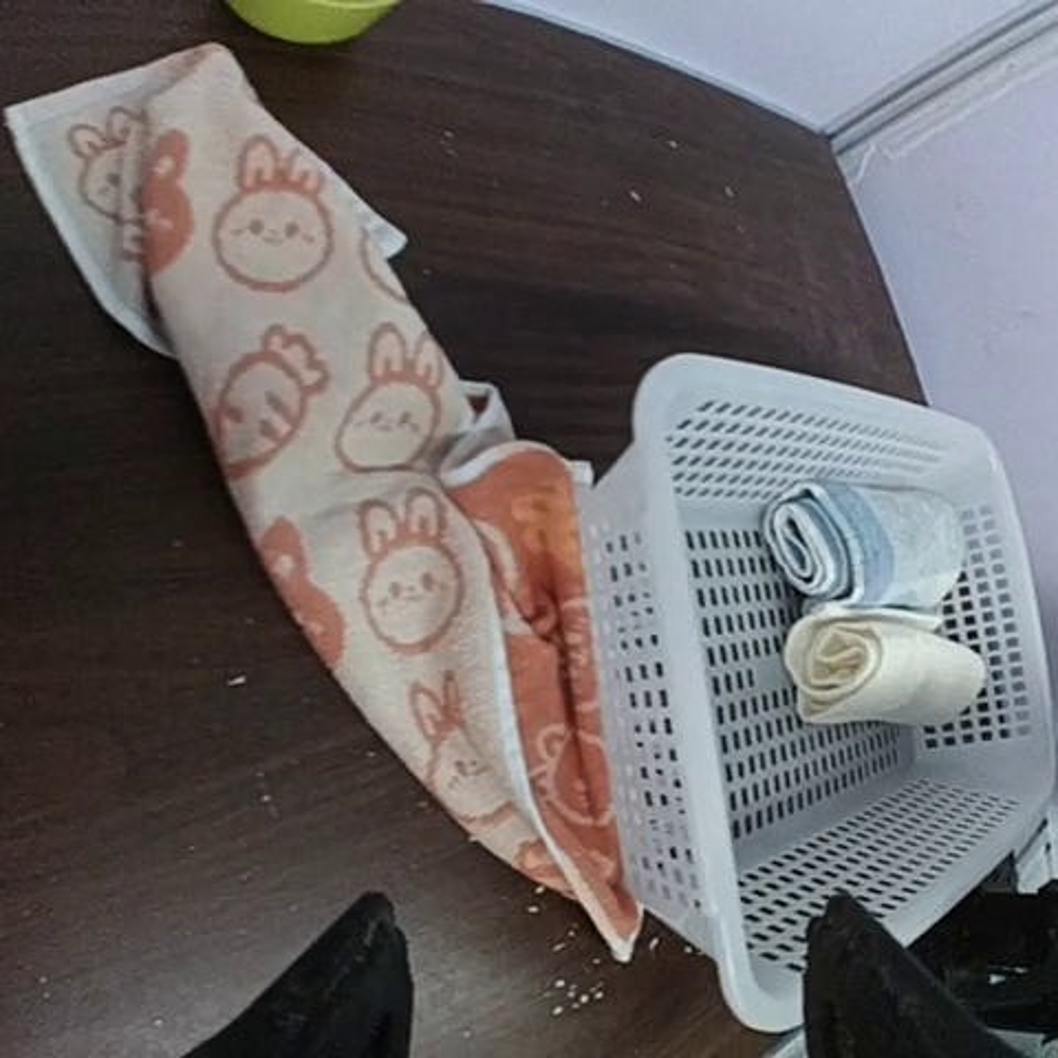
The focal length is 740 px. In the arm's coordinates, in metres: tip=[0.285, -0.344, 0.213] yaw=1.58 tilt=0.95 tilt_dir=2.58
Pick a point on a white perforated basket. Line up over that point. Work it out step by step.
White perforated basket: pixel (754, 814)
Where the gripper would land: (279, 831)
Gap right in the image ≈ 0.255 m
Gap up in the image ≈ 0.008 m
Image right, in the arm's axes = (cos(yaw), sin(yaw)) = (cos(1.58), sin(1.58)) = (-0.009, 1.000)
Image up, in the arm's axes = (-sin(yaw), cos(yaw)) = (-1.000, -0.009)
Move = gap right · image right + gap up · image up = 0.255 · (-0.009, 1.000) + 0.008 · (-1.000, -0.009) = (-0.010, 0.255) m
New position = tip + move = (0.285, -0.344) + (-0.010, 0.255) = (0.275, -0.089) m
Distance to move = √((-0.010)² + 0.255²) = 0.255 m
Already lined up (within 0.02 m)? 0.255 ≥ 0.02, so no
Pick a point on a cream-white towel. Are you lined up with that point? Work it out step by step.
Cream-white towel: pixel (873, 662)
Where the gripper would land: (279, 831)
Gap right in the image ≈ 0.287 m
Gap up in the image ≈ 0.087 m
Image right, in the arm's axes = (cos(yaw), sin(yaw)) = (cos(1.58), sin(1.58)) = (-0.009, 1.000)
Image up, in the arm's axes = (-sin(yaw), cos(yaw)) = (-1.000, -0.009)
Move = gap right · image right + gap up · image up = 0.287 · (-0.009, 1.000) + 0.087 · (-1.000, -0.009) = (-0.090, 0.286) m
New position = tip + move = (0.285, -0.344) + (-0.090, 0.286) = (0.195, -0.058) m
Distance to move = √((-0.090)² + 0.286²) = 0.300 m
Lined up (within 0.02 m)? 0.300 ≥ 0.02, so no
